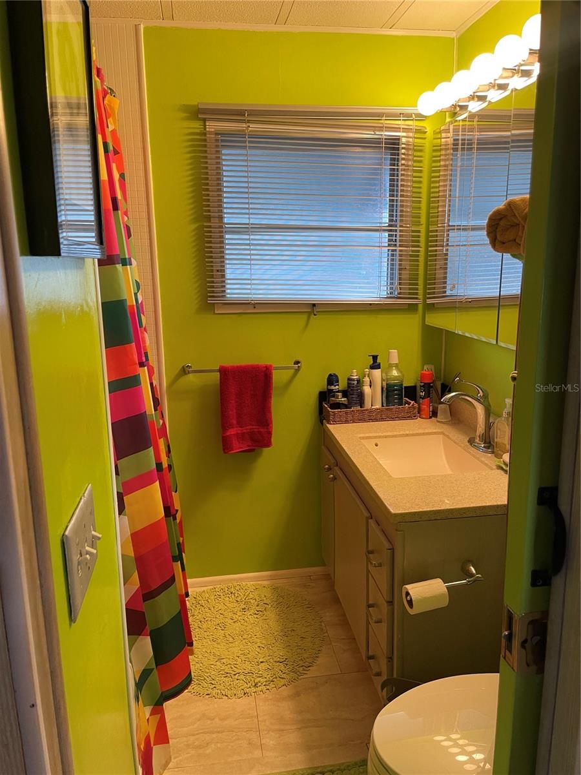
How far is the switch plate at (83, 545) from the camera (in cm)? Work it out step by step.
Opposite edges: (89, 484), (70, 622)
Real span ≈ 18.4 cm
Span in pixels = √((89 − 70)² + (622 − 484)²) = 139 px
Focal length ≈ 580 px
Depth = focal length × real span / span in pixels = 580 × 18.4 / 139 = 76.8 cm
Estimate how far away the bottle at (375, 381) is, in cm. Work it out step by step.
Opposite edges: (374, 354), (377, 407)
Real span ≈ 22.2 cm
Span in pixels = √((377 − 374)² + (407 − 354)²) = 53 px
Depth = focal length × real span / span in pixels = 580 × 22.2 / 53 = 242.9 cm
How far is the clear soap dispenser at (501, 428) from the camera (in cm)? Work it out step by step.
Opposite edges: (505, 399), (503, 457)
Real span ≈ 19.4 cm
Span in pixels = √((505 − 503)² + (457 − 399)²) = 58 px
Depth = focal length × real span / span in pixels = 580 × 19.4 / 58 = 194.0 cm
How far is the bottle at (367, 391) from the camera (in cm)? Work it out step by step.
Opposite edges: (366, 368), (367, 408)
Real span ≈ 16.4 cm
Span in pixels = √((367 − 366)² + (408 − 368)²) = 40 px
Depth = focal length × real span / span in pixels = 580 × 16.4 / 40 = 237.8 cm
